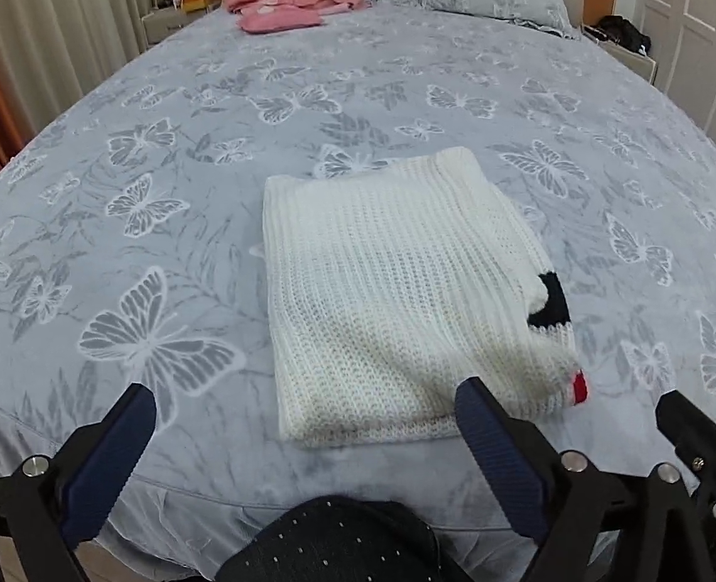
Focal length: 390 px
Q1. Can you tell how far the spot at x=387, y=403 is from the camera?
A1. 0.236 m

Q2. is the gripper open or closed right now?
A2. The gripper is open.

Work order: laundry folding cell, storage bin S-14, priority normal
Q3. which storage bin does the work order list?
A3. The work order lists storage bin S-14.

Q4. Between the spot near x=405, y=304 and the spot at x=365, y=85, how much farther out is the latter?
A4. 0.381 m

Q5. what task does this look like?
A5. folding a knitted garment

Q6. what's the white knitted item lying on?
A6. on the butterfly-print bedspread

